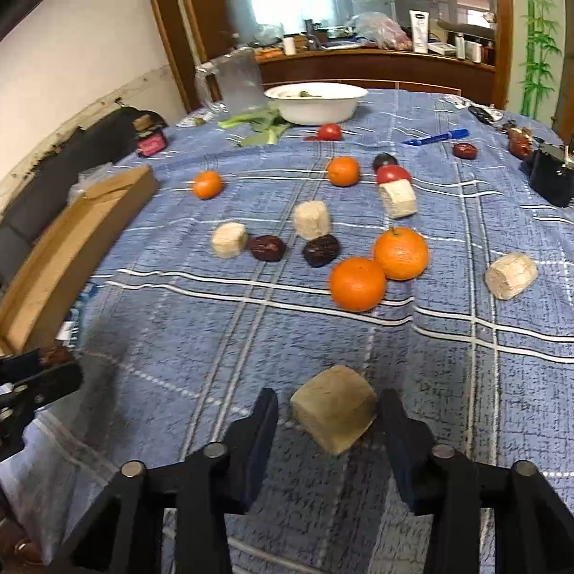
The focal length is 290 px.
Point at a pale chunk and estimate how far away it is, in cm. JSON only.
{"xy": [334, 404], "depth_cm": 11.2}
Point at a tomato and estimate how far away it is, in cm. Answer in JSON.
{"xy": [388, 173], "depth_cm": 21.6}
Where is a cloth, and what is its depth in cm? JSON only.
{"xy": [557, 374], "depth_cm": 13.0}
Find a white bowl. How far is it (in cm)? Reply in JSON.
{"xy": [334, 101], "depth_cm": 29.9}
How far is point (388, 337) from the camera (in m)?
0.160
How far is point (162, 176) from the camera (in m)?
0.333
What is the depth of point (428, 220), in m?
0.213
